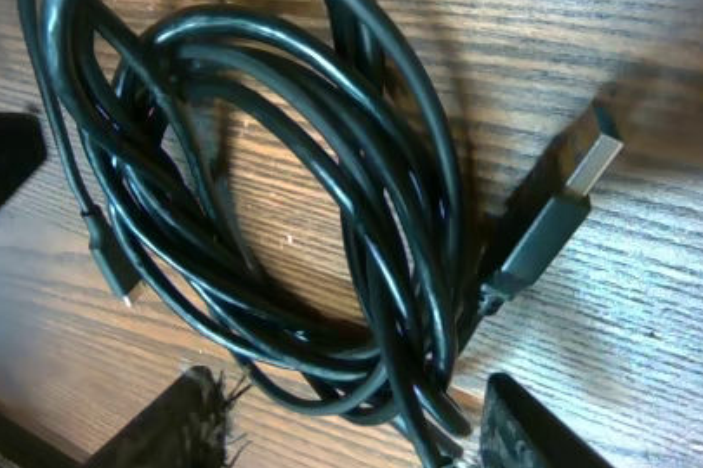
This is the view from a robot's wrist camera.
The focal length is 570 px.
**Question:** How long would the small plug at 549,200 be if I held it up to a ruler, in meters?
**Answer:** It's 0.041 meters long.

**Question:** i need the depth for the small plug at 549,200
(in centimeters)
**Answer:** Looks like 9.8 centimeters.

